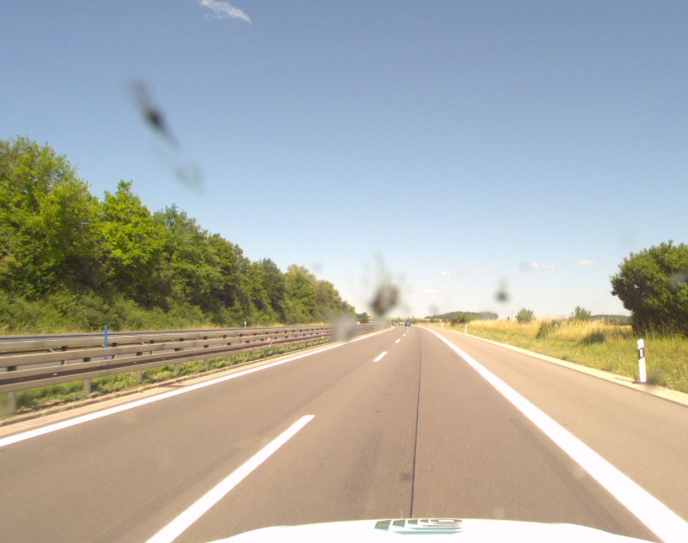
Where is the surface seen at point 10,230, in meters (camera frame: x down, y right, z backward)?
(-2.43, -21.34, -38.53)

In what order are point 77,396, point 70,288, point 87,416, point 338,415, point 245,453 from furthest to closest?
point 70,288 > point 77,396 > point 87,416 > point 338,415 > point 245,453

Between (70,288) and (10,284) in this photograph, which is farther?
(70,288)

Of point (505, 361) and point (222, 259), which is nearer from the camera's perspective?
point (505, 361)

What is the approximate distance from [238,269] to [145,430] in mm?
69306

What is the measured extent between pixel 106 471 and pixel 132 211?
49094mm

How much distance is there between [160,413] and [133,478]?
13.4 feet

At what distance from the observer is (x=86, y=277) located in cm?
4835

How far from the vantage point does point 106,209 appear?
5145 centimetres

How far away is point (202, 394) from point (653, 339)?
1636 cm

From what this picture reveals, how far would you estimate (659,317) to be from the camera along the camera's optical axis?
19732 millimetres

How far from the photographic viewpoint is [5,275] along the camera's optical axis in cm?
3795

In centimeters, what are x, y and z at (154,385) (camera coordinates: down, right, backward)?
(273, -440, -1327)

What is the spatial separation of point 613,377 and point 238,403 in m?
9.36

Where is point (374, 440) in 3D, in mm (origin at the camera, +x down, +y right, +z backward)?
(2122, 410, -6665)

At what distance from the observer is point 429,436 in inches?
266

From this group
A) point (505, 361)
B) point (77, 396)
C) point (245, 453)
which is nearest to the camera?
point (245, 453)

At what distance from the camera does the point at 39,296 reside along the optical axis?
136ft

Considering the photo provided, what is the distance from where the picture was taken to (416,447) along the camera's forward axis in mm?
6177

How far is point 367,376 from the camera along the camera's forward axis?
14676mm

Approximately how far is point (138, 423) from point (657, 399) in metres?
8.95

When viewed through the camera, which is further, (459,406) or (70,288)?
(70,288)

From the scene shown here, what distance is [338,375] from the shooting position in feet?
50.0
